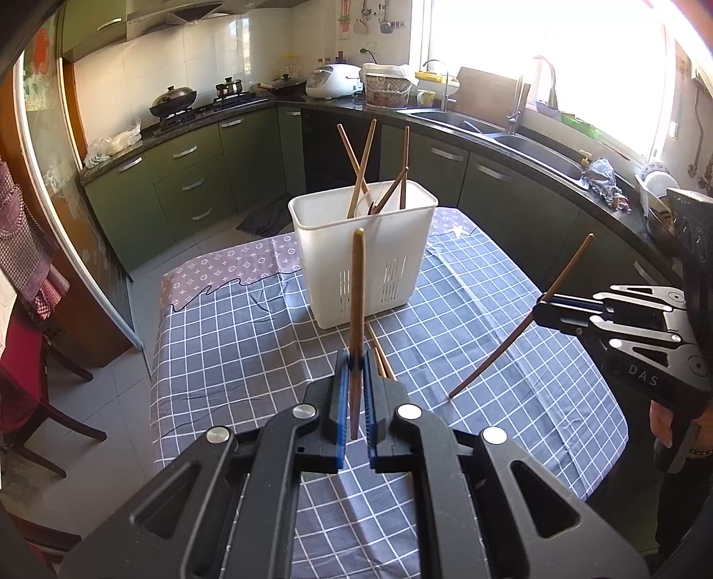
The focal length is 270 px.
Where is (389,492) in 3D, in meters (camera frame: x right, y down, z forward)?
(0.034, 0.195, 0.212)

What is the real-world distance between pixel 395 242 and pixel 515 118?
3.636 ft

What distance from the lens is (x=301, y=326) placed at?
1.139ft

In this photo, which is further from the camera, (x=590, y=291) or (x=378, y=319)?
(x=590, y=291)

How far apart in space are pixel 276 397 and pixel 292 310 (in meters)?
0.124

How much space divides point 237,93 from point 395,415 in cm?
202.9

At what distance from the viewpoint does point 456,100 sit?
1071 mm

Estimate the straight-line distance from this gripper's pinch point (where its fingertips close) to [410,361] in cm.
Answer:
20.2

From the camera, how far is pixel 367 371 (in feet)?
0.345

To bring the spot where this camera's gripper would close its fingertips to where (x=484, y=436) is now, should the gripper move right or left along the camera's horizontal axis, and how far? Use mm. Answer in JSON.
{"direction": "right", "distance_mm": 37}

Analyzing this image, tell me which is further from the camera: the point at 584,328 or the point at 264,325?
the point at 264,325

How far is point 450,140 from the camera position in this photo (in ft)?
2.570

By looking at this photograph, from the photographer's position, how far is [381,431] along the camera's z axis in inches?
2.90

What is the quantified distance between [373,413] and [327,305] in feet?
0.761

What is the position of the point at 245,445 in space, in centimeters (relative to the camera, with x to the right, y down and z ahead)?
(-3.3, 4.6, 6.8)

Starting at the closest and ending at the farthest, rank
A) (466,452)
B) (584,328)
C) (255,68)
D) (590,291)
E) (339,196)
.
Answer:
1. (466,452)
2. (584,328)
3. (339,196)
4. (590,291)
5. (255,68)

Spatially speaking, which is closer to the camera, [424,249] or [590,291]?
[424,249]

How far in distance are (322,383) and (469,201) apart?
36.99 inches

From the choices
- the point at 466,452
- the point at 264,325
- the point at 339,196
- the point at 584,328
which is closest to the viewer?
the point at 466,452

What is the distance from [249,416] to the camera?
0.863 ft

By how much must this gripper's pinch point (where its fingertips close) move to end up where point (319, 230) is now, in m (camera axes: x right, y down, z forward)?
(-0.029, -0.087, 0.097)

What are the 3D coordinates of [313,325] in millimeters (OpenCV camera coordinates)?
(-52, 43, 349)

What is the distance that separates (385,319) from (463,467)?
294 millimetres

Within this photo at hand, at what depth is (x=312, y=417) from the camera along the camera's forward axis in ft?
0.249

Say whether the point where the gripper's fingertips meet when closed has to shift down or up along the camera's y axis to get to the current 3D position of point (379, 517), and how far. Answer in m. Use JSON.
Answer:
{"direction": "down", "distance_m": 0.180}

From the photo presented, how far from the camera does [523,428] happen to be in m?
0.247

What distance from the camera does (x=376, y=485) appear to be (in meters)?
0.218
